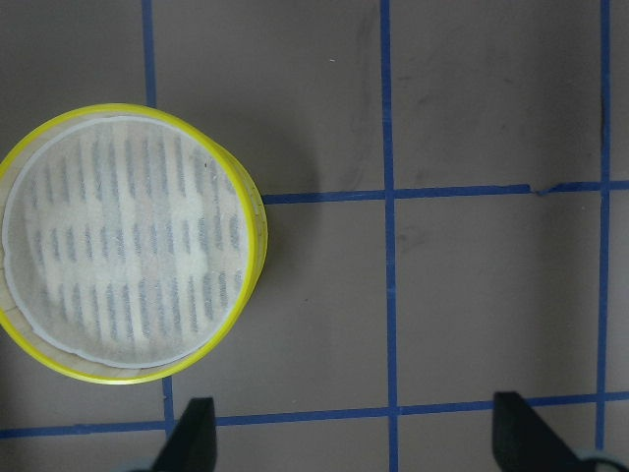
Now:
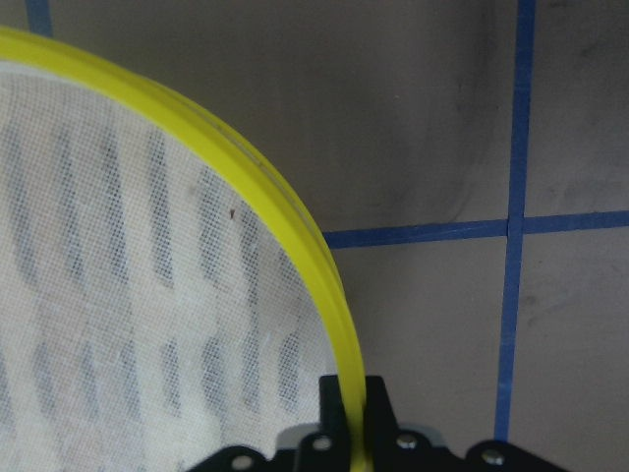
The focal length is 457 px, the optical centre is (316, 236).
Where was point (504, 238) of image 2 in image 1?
[383, 200]
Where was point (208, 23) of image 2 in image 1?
[227, 90]
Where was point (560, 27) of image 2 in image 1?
[405, 89]
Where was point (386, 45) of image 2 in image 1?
[313, 100]
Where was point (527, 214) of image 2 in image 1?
[395, 187]
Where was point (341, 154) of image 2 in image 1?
[291, 153]
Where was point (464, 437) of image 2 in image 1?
[367, 325]
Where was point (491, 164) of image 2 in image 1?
[373, 160]
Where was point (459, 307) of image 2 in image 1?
[360, 239]
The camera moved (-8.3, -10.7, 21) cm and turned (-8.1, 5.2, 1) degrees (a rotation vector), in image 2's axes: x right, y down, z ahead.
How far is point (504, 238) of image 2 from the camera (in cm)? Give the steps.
In image 1: (383, 200)
Lens distortion: small
With the camera's turn undone = (383, 200) rotated by (8.1, -5.2, -1) degrees = (341, 134)
Shift in x = 341 − 504 = -163 px
Pixels from centre = 341 − 316 = 25 px
Depth = (focal length × move right − pixels from centre × move ahead) / shift = (457 × (-8.3) − 25 × 21) / (-163) = (-3793.1 − 525) / (-163) = -4318.1 / (-163) = 26.5 cm
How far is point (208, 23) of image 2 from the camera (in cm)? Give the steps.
In image 1: (227, 90)
Lens distortion: small
With the camera's turn undone = (227, 90) rotated by (8.1, -5.2, -1) degrees = (173, 13)
Shift in x = 173 − 208 = -35 px
Pixels from centre = 173 − 316 = -143 px
Depth = (focal length × move right − pixels from centre × move ahead) / shift = (457 × (-8.3) − (-143) × 21) / (-35) = (-3793.1 − (-3003)) / (-35) = -790.1 / (-35) = 22.6 cm
